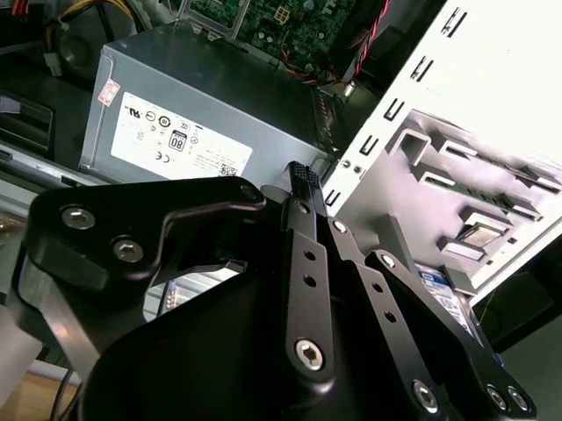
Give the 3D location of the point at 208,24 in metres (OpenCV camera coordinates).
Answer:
(-0.058, -0.149, 0.278)

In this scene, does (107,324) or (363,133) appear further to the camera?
(363,133)

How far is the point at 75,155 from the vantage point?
0.784 ft

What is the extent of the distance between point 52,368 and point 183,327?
793 millimetres

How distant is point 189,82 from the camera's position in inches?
7.54

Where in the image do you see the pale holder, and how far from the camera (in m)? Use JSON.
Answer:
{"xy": [500, 97], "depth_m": 0.337}

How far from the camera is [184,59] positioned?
21.7cm

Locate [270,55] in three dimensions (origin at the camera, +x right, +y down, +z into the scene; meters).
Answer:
(-0.009, -0.135, 0.305)

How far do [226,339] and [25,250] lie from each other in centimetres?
4.5

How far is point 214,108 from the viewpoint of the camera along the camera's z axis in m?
0.193

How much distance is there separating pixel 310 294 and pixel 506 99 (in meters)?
0.360

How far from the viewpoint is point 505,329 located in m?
1.739

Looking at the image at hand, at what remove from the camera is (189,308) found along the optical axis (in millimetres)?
73

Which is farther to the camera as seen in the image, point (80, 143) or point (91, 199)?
point (80, 143)

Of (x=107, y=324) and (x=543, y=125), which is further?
(x=543, y=125)

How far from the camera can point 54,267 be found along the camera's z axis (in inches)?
2.70

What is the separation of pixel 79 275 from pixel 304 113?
202 millimetres

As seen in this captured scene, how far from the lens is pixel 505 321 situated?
170.6cm
